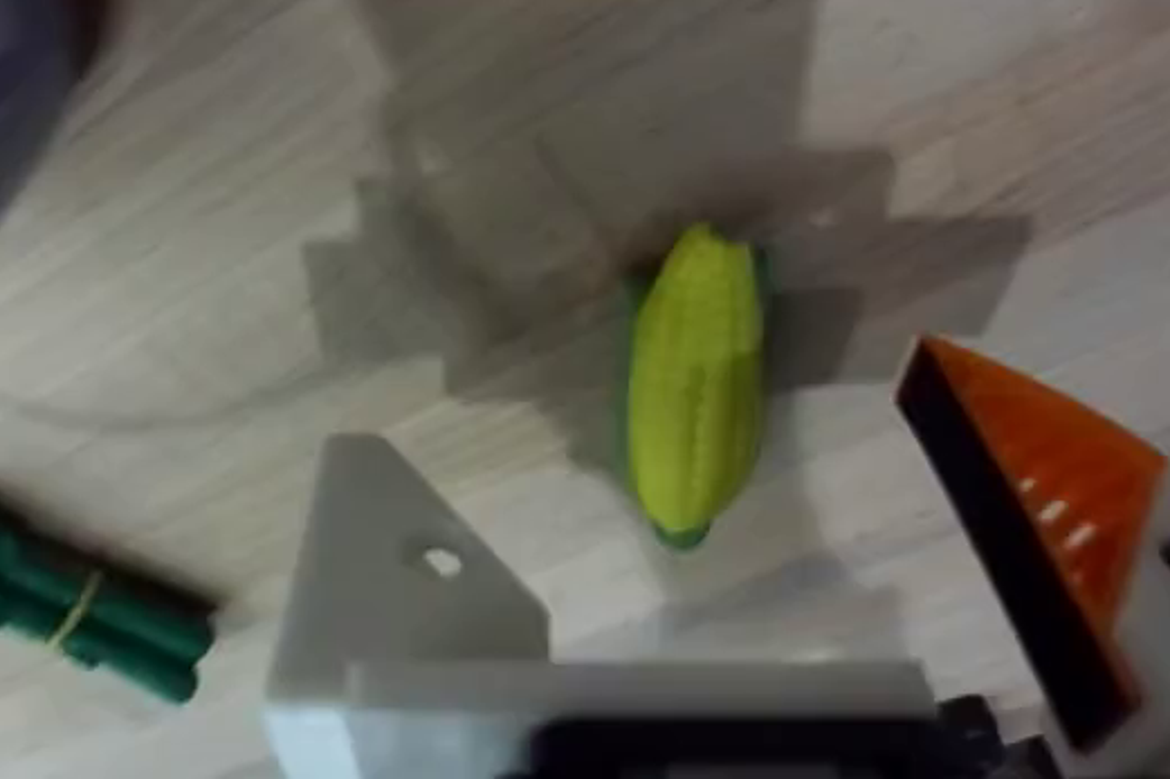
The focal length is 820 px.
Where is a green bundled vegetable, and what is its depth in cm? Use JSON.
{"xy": [25, 600], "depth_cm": 22.0}
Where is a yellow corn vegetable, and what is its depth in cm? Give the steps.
Location: (695, 385)
Edges: (630, 382), (765, 390)
Size in the image = sqrt((765 - 630)^2 + (390 - 382)^2) = 135 px
Real size: about 3.2 cm
Distance = focal length * real size / size in the image = 820 * 3.2 / 135 = 19.4 cm
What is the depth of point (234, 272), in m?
0.190
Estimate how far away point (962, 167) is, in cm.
19.4
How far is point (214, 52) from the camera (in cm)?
16.7
